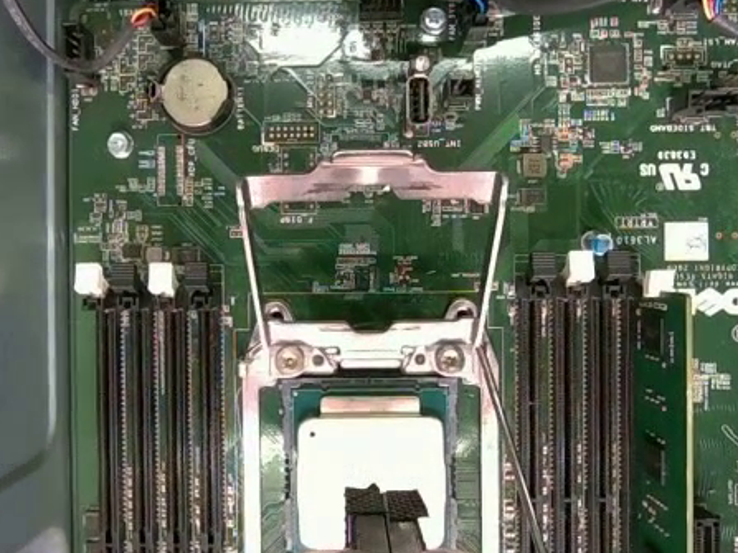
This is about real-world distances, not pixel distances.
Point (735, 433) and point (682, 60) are 11 cm apart.
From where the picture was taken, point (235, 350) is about 19 cm away.
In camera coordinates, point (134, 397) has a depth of 19 cm.
